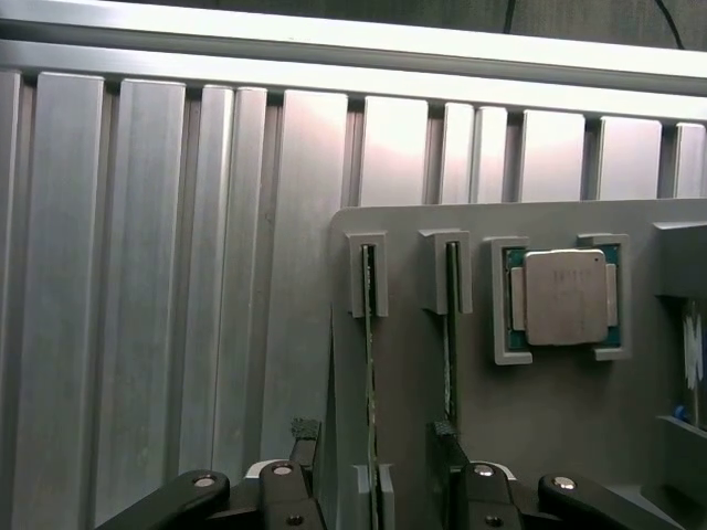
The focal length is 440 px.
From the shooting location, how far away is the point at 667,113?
0.718ft

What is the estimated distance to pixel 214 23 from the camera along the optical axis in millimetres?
210

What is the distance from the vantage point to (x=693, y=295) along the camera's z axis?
193mm

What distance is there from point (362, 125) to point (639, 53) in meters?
0.147

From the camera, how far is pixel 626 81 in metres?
0.219

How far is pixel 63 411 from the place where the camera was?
0.205 m

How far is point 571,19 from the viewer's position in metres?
1.114

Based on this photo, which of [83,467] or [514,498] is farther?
[83,467]

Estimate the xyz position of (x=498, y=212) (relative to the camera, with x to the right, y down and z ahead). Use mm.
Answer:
(70, -28, 209)

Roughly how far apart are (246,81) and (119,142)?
68 millimetres

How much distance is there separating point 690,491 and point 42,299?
0.316 metres

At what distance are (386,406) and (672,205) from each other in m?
0.172

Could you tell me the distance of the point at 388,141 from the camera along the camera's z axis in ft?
0.698

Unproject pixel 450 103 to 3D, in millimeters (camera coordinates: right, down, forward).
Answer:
(48, -83, 215)

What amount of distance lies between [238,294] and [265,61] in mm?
114

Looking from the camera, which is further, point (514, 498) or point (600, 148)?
point (600, 148)

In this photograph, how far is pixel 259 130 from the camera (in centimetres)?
21.0

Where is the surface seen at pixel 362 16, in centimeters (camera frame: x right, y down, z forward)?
(2.6, -63.9, 108.4)

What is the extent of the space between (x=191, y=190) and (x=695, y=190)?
252 millimetres

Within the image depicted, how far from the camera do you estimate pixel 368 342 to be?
18.5 centimetres

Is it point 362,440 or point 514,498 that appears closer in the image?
point 514,498
